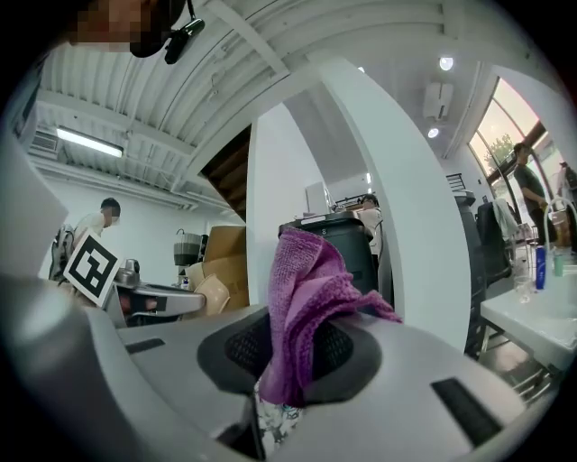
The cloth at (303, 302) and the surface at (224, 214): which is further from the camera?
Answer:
The surface at (224, 214).
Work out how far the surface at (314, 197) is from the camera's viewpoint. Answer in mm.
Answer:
1836 mm.
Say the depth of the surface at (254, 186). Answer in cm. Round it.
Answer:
99 cm.
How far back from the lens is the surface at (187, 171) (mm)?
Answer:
1782 mm.
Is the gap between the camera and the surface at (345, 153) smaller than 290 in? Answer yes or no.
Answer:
Yes.
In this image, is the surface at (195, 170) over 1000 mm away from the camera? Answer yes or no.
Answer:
Yes.
